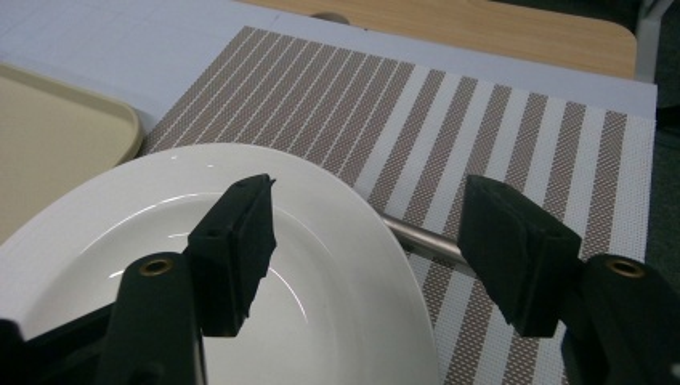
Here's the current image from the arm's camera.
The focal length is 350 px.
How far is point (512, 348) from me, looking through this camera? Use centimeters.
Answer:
Maybe 15.8 cm.
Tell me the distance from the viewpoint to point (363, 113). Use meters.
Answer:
Approximately 0.234 m.
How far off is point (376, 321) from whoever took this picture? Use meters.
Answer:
Point (376, 321) sits about 0.141 m away.
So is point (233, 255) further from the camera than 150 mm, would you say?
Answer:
no
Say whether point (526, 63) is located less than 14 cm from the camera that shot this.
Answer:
no
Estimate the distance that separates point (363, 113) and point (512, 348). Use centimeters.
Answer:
That's roughly 15.9 cm.
